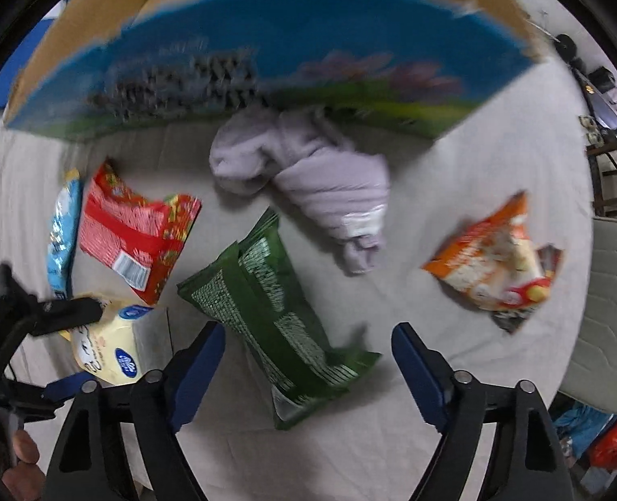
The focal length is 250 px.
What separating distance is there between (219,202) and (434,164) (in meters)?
0.223

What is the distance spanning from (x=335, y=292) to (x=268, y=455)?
0.239 m

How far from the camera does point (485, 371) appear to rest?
22.7 cm

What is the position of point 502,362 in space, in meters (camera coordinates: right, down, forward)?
(0.251, 0.142, 0.225)

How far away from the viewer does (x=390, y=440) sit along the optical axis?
0.771 ft

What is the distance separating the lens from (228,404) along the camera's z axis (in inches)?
9.27

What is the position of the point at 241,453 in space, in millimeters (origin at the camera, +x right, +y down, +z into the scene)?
(-89, 267, 240)

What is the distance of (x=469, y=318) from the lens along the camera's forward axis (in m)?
0.229

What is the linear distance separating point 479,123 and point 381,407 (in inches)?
14.37

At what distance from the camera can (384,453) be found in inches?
9.25

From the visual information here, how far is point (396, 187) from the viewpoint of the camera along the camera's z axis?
0.228 metres

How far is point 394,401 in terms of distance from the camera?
23.4 cm

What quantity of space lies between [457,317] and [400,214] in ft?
0.423

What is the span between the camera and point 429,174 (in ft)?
0.748
